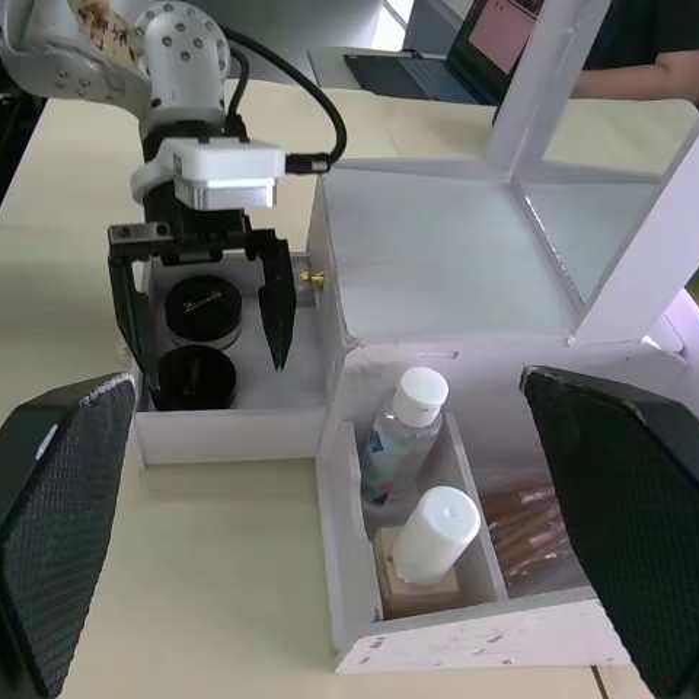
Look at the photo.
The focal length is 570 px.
How broad is the bottles in cm? Round it.
=> 3 centimeters.
